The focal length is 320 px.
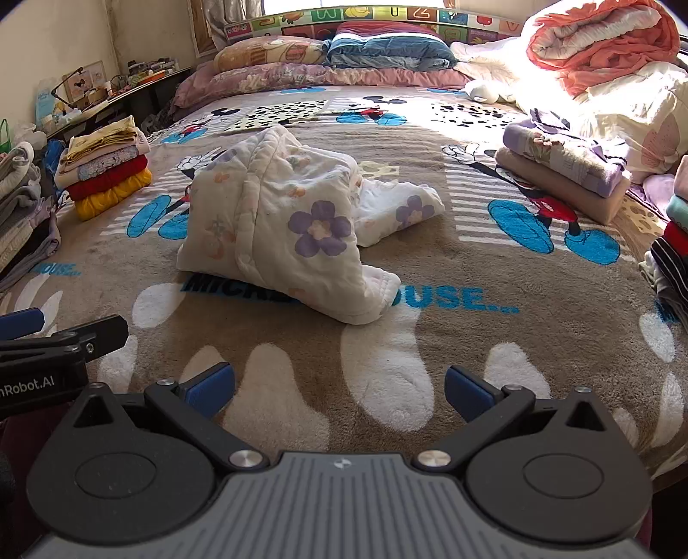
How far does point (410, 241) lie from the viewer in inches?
14.97

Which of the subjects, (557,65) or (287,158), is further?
(557,65)

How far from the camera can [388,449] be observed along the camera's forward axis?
8.51 inches

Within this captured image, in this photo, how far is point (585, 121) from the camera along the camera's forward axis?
543 millimetres

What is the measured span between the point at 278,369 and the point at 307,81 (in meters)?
1.32

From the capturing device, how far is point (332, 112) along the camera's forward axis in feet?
2.65

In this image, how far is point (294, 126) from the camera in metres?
0.74

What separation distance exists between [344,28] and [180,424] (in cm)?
179.4

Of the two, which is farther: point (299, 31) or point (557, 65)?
point (299, 31)

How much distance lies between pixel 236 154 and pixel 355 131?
17.61 inches

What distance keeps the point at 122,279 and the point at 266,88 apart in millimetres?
1239

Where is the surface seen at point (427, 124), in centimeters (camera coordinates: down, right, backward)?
(-41.0, 21.7, -69.9)

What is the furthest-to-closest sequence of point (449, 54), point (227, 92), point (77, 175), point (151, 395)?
1. point (227, 92)
2. point (449, 54)
3. point (77, 175)
4. point (151, 395)

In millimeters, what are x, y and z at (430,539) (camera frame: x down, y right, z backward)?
(38, 14, -37)

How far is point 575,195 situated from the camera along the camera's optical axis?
40.7cm

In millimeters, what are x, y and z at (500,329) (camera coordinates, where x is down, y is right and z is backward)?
(37, 154, -279)

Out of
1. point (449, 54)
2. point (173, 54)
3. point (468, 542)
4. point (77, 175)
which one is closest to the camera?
point (468, 542)

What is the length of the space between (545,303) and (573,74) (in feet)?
2.68

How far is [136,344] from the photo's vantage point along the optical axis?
0.30 metres

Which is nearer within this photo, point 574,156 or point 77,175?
point 574,156

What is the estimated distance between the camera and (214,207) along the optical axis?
0.28m

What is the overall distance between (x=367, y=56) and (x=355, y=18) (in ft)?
1.61

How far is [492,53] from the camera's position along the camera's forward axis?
960 mm
